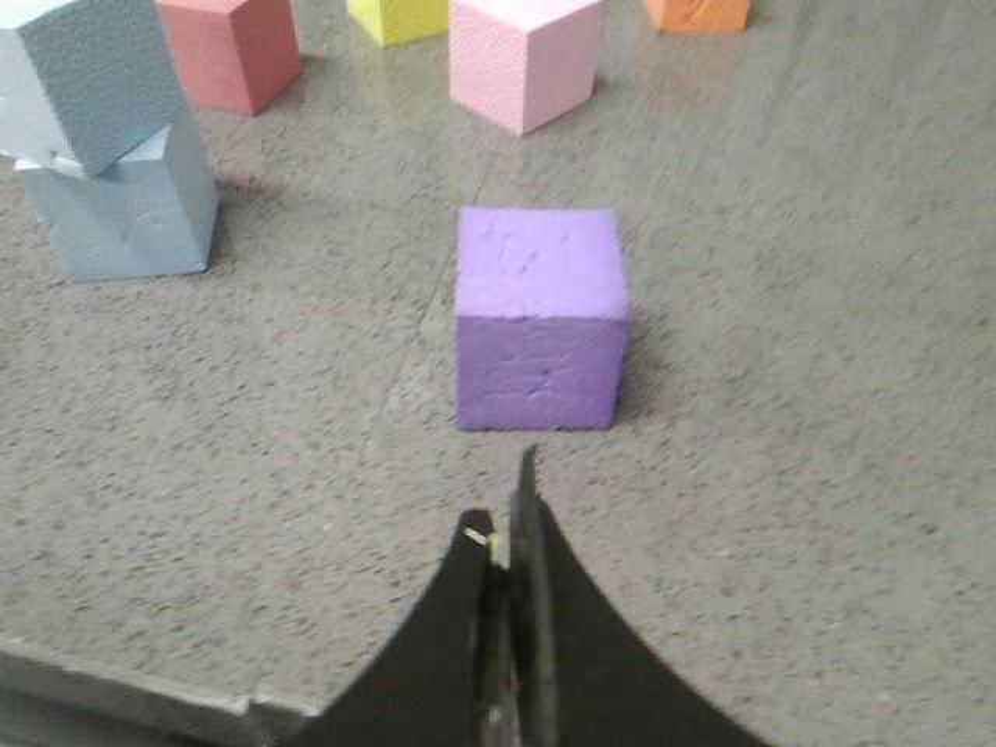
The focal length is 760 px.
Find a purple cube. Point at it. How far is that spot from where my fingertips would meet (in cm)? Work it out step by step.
Where the fingertips would meet: at (512, 565), depth ~ 11.7 cm
Purple cube: at (540, 273), depth ~ 26.5 cm
Forward = object depth - fingertip depth = 26.5 - 11.7 = 14.8 cm
Right of the fingertips ~ 1.4 cm
Down from the fingertips ~ -6.0 cm
Distance = sqrt(forward**2 + right**2 + down**2) = sqrt(14.8**2 + 1.4**2 + (-6.0)**2) = 16.0 cm
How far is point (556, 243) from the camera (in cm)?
27.7
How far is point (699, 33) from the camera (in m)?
0.531
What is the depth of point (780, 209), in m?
0.391
